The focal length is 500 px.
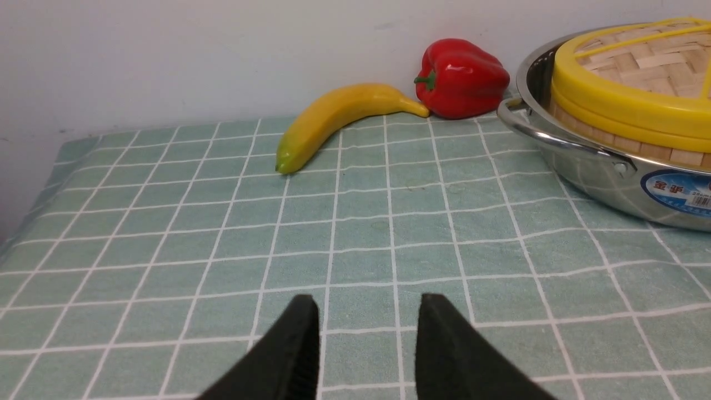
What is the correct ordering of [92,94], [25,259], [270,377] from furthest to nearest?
[92,94] > [25,259] > [270,377]

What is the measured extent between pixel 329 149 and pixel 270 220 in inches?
4.64

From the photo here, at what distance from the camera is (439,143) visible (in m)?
0.51

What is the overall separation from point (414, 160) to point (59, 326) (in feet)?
1.07

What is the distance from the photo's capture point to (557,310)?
316 mm

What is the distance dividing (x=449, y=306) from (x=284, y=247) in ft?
0.99

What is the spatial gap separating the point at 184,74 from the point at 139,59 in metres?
0.05

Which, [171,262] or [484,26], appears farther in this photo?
[484,26]

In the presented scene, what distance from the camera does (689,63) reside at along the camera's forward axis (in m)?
0.39

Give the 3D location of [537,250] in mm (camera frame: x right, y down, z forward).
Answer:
(129, 31, 360)

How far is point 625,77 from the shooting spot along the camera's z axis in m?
0.38

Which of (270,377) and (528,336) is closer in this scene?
(270,377)

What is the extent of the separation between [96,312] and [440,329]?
33.8cm

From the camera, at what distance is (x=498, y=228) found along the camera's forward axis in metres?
0.38

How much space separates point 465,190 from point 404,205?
0.06m

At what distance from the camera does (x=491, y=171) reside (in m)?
0.45

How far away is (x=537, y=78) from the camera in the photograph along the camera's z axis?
0.45 meters

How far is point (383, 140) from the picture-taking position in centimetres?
52.7

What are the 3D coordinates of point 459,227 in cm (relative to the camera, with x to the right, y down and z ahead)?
(8.0, 1.6, 39.2)

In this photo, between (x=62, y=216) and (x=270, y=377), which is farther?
(x=62, y=216)

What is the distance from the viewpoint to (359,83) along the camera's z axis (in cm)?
59.2

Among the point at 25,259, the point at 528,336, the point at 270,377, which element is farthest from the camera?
the point at 25,259

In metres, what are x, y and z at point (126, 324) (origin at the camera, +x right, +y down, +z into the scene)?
(-0.159, 0.082, 0.349)
